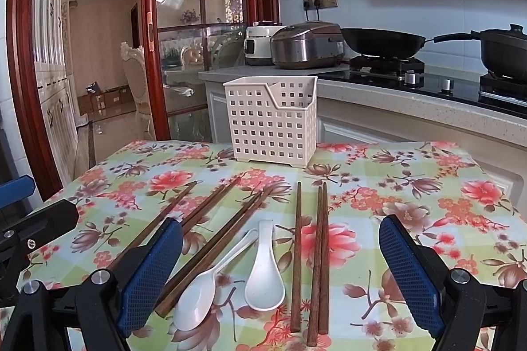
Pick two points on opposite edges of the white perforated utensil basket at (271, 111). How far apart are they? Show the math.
Real span ≈ 16.0 cm
Opposite edges: (270, 76), (270, 161)
Span in the image = 161 - 76 = 85 px
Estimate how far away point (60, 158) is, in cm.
153.3
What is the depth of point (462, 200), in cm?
33.4
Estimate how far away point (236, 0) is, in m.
1.578
